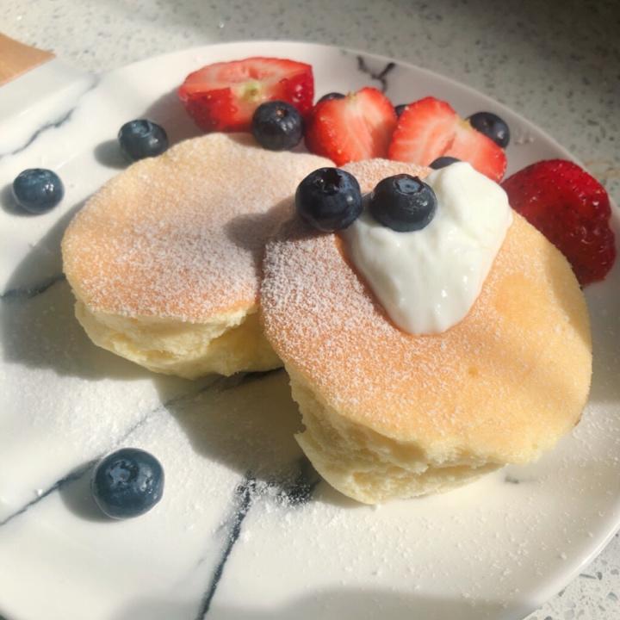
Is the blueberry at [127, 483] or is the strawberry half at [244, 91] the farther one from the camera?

the strawberry half

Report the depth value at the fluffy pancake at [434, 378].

about 9.1 inches

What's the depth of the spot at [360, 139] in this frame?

about 11.6 inches

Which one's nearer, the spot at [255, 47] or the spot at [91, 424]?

the spot at [91, 424]

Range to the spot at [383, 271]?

about 9.4 inches

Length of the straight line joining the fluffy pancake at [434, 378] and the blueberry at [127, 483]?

about 2.8 inches

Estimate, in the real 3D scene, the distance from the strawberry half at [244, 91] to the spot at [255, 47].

about 0.9 inches

